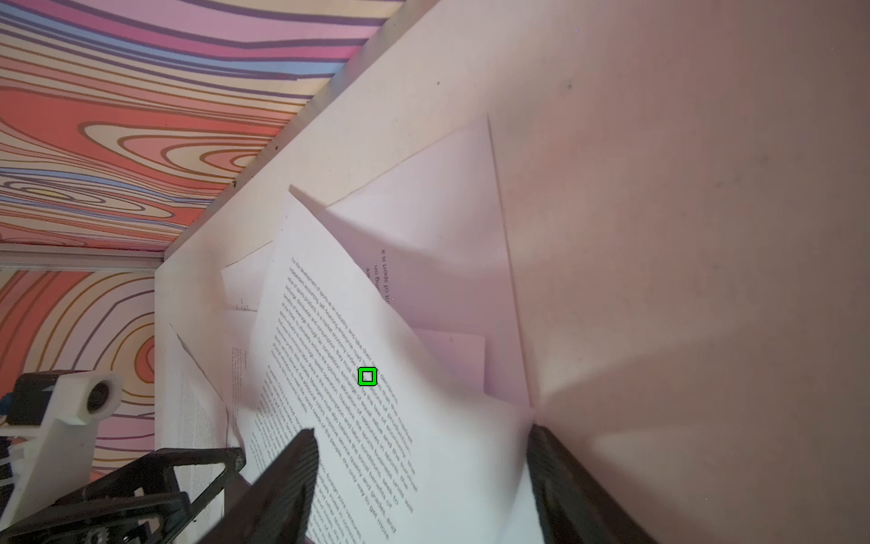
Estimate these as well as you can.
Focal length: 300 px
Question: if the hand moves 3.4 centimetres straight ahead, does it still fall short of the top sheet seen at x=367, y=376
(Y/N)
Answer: Y

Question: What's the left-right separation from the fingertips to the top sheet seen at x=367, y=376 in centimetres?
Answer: 2.4 to the left

